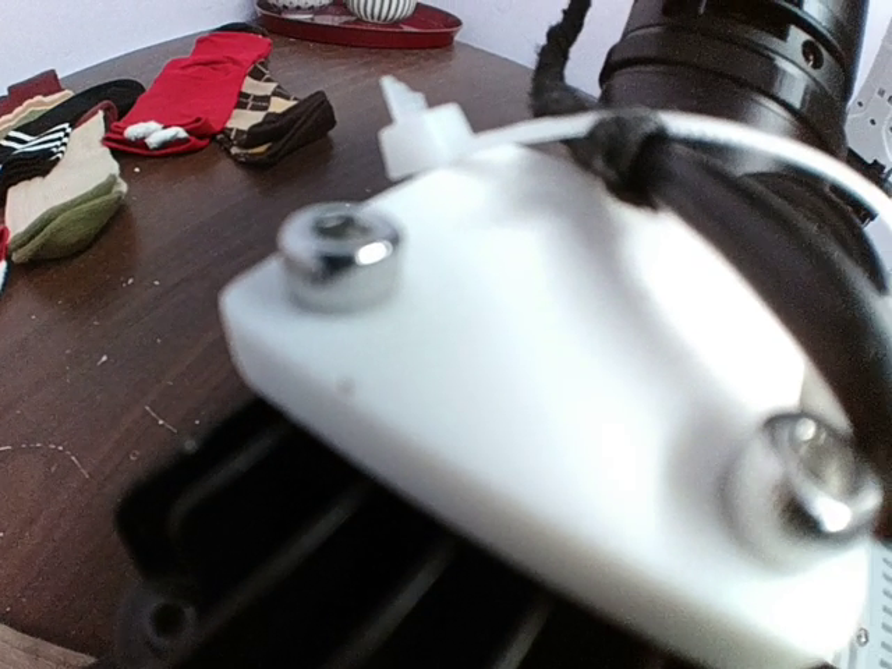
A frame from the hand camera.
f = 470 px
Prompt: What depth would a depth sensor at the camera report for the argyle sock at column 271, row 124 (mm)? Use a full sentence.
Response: From the viewpoint of this photo, the argyle sock at column 271, row 124 is 262 mm away.

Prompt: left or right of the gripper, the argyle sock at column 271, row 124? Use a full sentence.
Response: Horizontally, the argyle sock at column 271, row 124 is offset from the gripper to the left.

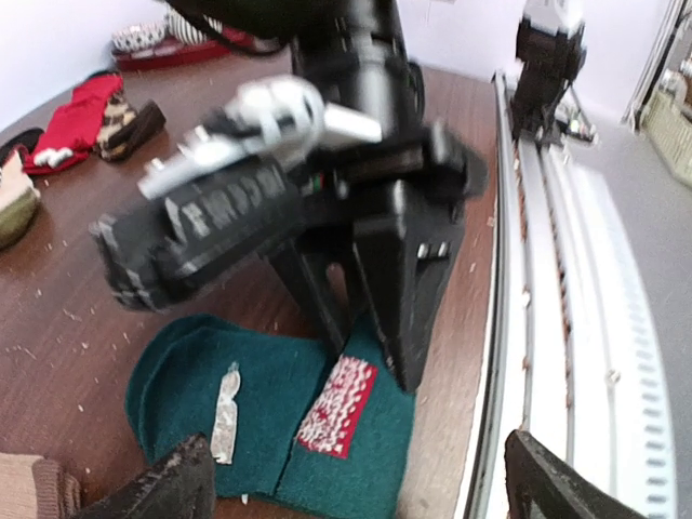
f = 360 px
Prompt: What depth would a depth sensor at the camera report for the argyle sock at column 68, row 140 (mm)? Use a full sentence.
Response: From the viewpoint of this photo, the argyle sock at column 68, row 140 is 280 mm away.

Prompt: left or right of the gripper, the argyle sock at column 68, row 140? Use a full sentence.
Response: Horizontally, the argyle sock at column 68, row 140 is offset from the gripper to the left.

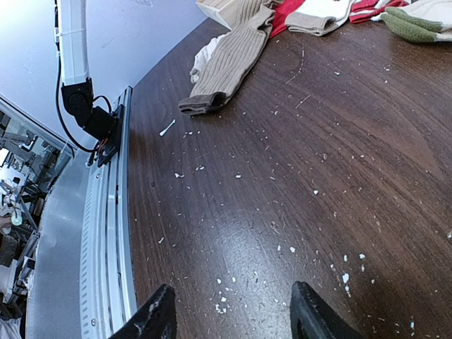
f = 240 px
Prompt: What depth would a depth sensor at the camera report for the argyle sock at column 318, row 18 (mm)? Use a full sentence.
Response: From the viewpoint of this photo, the argyle sock at column 318, row 18 is 235 mm away.

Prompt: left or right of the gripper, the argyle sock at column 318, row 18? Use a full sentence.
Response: Horizontally, the argyle sock at column 318, row 18 is offset from the gripper to the right.

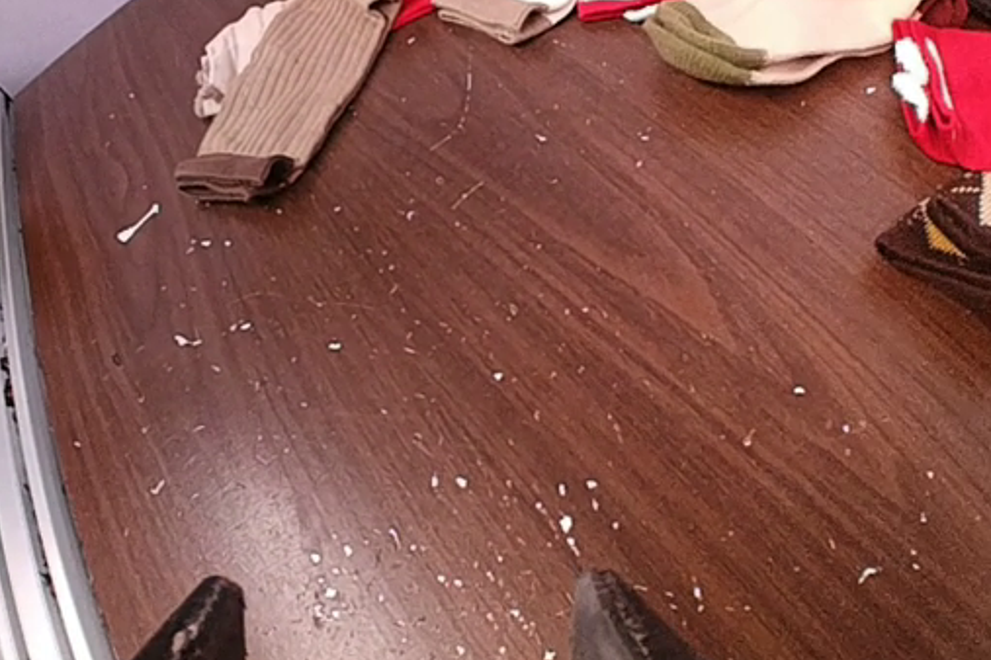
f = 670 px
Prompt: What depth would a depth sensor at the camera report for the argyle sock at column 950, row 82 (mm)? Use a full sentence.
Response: From the viewpoint of this photo, the argyle sock at column 950, row 82 is 204 mm away.

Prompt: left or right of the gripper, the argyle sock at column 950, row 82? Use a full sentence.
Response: Horizontally, the argyle sock at column 950, row 82 is offset from the gripper to the right.

